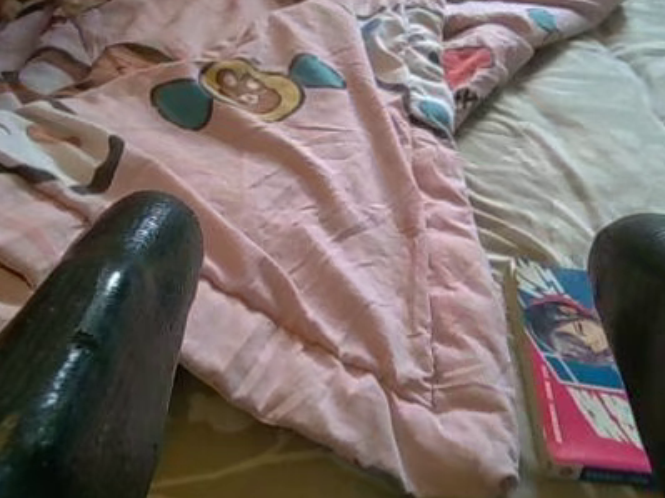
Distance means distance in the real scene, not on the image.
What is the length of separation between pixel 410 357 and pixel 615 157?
1.112 feet

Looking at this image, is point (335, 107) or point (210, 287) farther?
point (335, 107)

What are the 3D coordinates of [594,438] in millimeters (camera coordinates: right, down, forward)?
(137, 100, 355)

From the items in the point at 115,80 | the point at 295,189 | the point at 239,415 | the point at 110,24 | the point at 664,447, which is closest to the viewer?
the point at 664,447

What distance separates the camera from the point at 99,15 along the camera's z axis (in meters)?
0.623

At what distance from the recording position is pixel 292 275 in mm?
378

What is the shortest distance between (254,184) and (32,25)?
375 mm

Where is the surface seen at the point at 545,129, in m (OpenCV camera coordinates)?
(0.198, -0.112, 0.611)

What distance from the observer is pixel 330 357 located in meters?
0.356

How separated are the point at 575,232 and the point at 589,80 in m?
0.280

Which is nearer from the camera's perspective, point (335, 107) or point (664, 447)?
point (664, 447)

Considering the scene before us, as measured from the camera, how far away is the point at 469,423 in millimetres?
341

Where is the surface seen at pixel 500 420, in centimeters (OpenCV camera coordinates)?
(8.5, 8.7, 34.6)

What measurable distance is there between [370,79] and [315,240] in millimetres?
190

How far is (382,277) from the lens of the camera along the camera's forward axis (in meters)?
0.403

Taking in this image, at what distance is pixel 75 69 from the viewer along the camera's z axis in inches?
21.87

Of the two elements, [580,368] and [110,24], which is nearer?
[580,368]

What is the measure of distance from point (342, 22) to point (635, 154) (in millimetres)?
294

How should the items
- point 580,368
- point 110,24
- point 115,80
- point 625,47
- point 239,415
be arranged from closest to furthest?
point 239,415 < point 580,368 < point 115,80 < point 110,24 < point 625,47

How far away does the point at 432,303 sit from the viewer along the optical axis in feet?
1.303

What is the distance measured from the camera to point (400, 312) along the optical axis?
38.6 centimetres

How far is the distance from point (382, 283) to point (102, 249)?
323 mm

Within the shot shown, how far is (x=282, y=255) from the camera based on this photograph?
1.269 feet
